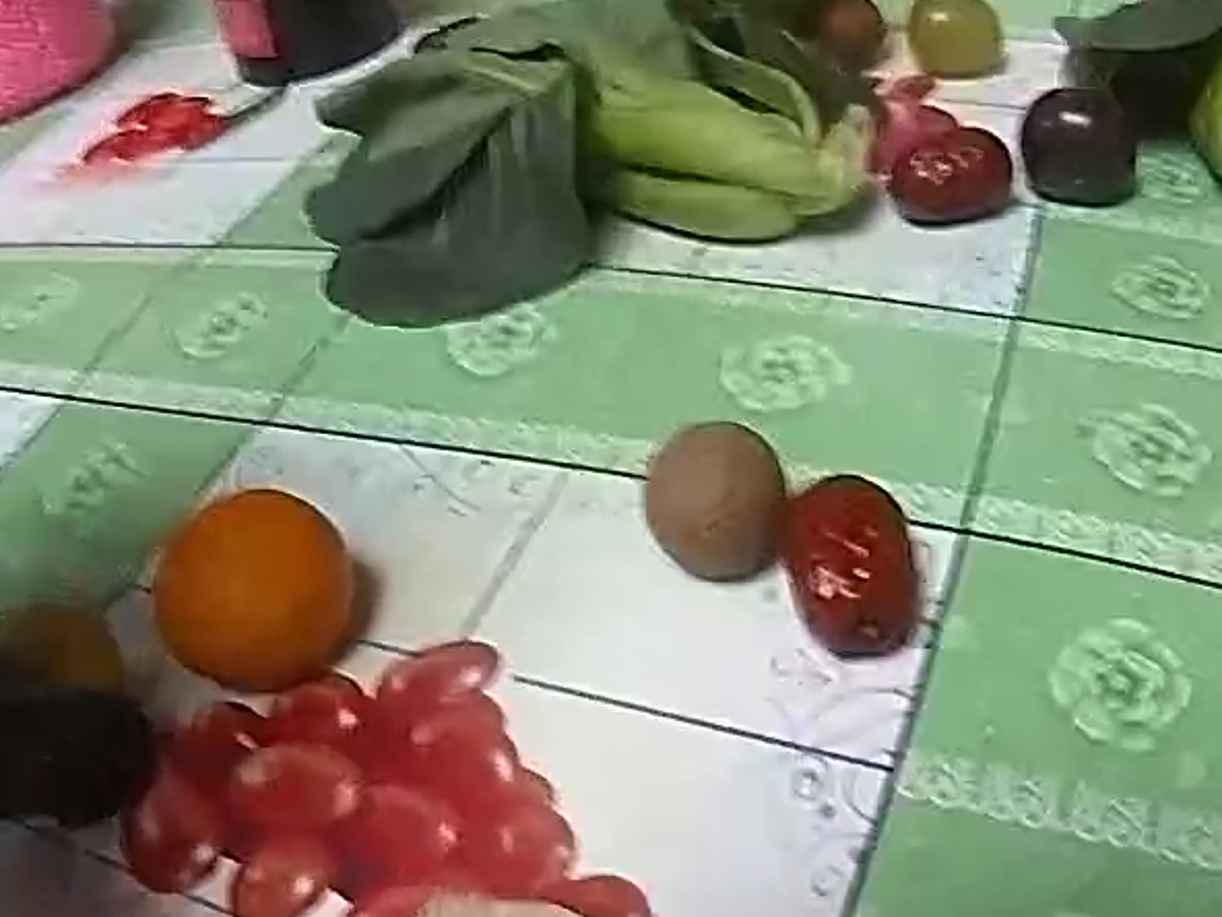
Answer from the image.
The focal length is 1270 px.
Test: the orange width greater than 50mm?
No.

Could you estimate how far the orange is from the camera? Tell me briefly.
I'd say 184mm.

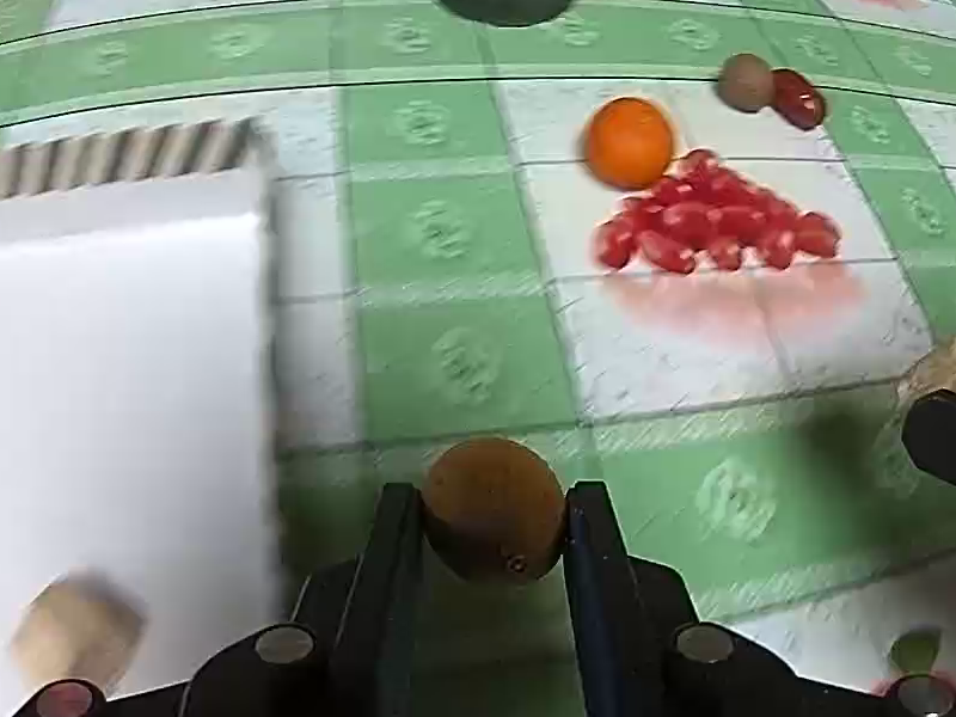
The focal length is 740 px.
Test: the round brown fruit width greater than 10mm?
Yes.

Could you estimate how far the round brown fruit is from the camera? Tell me briefly.
I'd say 111mm.

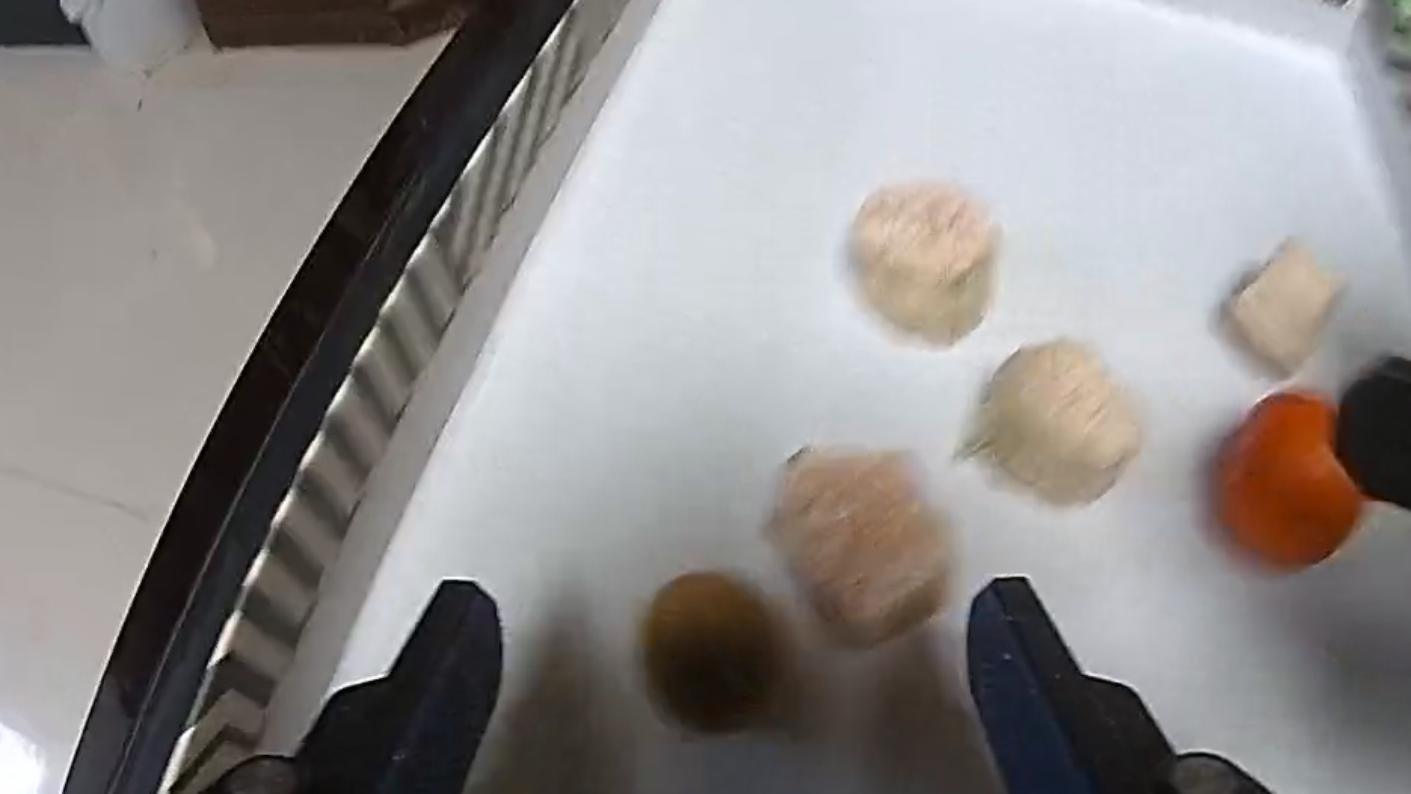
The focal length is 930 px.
Test: the brown kiwi width greater than 34mm?
No.

Could you estimate how far the brown kiwi is from the camera? Tell me briefly.
I'd say 130mm.

